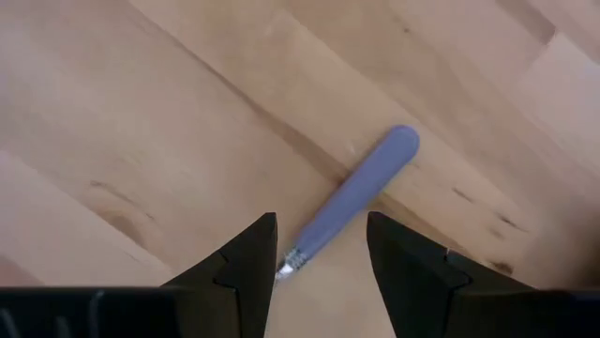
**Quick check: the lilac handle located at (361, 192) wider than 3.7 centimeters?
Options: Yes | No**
No

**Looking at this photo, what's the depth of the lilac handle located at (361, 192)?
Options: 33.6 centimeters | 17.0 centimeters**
17.0 centimeters

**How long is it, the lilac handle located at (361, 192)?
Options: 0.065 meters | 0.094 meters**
0.094 meters

